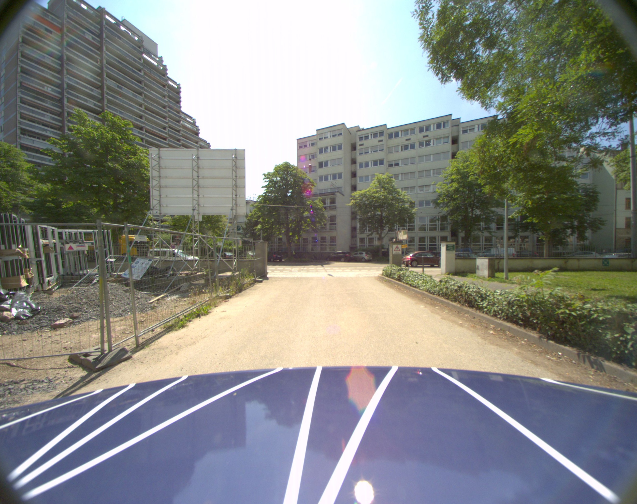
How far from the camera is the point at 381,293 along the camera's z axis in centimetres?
835

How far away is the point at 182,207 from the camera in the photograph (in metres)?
11.8

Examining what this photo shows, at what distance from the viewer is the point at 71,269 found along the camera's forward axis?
1054 cm

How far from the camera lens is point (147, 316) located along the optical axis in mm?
5975

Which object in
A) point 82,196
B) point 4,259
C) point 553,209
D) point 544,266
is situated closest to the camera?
point 4,259

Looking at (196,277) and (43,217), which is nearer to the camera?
(196,277)

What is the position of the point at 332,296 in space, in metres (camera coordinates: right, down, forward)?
(0.45, 1.50, 7.95)

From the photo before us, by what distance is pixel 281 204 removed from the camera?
29.4 meters

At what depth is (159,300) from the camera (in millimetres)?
7342

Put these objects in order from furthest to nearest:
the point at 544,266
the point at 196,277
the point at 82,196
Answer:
the point at 82,196 → the point at 544,266 → the point at 196,277

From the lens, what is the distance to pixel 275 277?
13458 mm

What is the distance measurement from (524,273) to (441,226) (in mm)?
34834

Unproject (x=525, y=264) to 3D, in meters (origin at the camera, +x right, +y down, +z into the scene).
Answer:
(11.62, 0.56, 12.61)

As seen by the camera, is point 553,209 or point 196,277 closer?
point 196,277

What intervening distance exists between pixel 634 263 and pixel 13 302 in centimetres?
2585

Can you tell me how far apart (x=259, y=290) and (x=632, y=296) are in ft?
39.2

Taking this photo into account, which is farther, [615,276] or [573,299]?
[615,276]

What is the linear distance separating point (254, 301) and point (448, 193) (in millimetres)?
37223

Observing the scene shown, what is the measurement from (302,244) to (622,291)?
125ft

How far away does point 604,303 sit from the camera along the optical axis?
5.87m

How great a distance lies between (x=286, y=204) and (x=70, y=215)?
32396 mm

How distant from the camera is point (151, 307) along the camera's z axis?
22.6 feet

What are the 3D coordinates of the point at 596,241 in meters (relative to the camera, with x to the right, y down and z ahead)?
(51.79, -2.50, 41.87)
